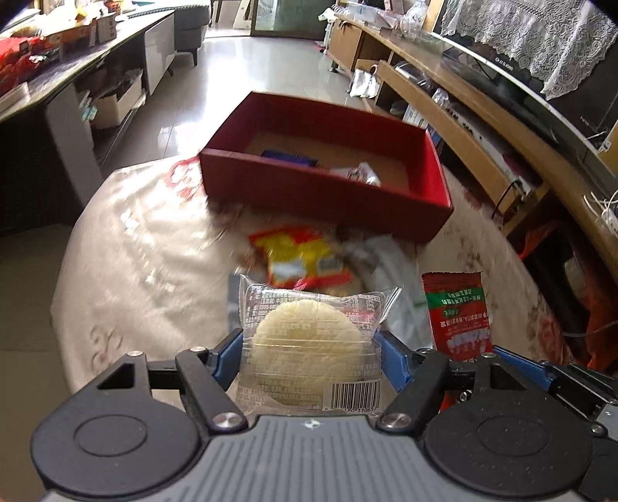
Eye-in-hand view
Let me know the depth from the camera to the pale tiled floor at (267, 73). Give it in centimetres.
Somewhere near 126.4 centimetres.
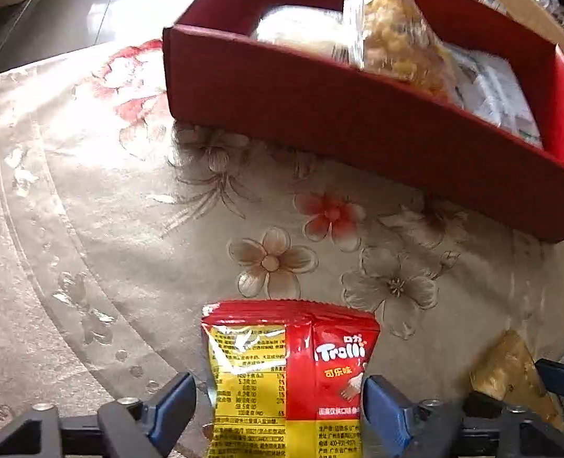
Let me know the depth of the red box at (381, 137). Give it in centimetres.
Somewhere near 20.1 centimetres.
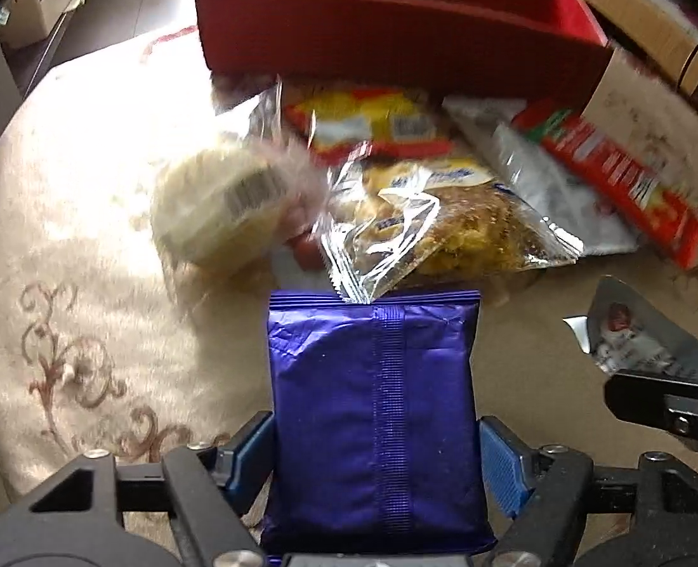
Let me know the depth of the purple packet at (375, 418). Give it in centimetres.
Somewhere near 13.6 centimetres.
